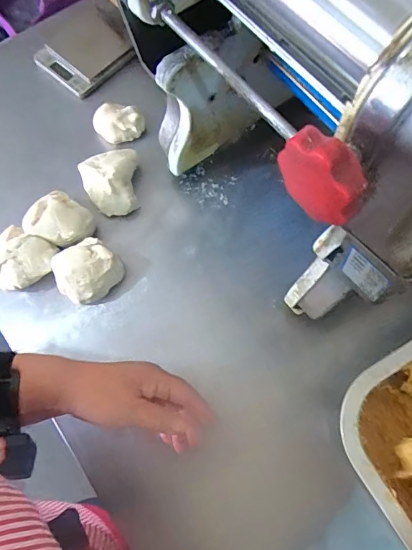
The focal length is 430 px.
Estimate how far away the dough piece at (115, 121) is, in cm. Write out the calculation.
Edge pixels: (92, 123), (145, 123)
True size ≈ 7.1 cm
Size in the image = 145 - 92 = 53 px
Depth = focal length · true size / size in the image = 430 · 7.1 / 53 = 57.6 cm
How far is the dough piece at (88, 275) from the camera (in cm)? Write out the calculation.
Edge pixels: (57, 288), (120, 257)
True size ≈ 8.0 cm
Size in the image = √((120 - 57)² + (288 - 257)²) = 70 px
Depth = focal length · true size / size in the image = 430 · 8.0 / 70 = 49.1 cm
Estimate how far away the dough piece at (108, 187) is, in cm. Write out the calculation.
Edge pixels: (109, 150), (109, 217)
True size ≈ 8.3 cm
Size in the image = 217 - 150 = 67 px
Depth = focal length · true size / size in the image = 430 · 8.3 / 67 = 53.3 cm
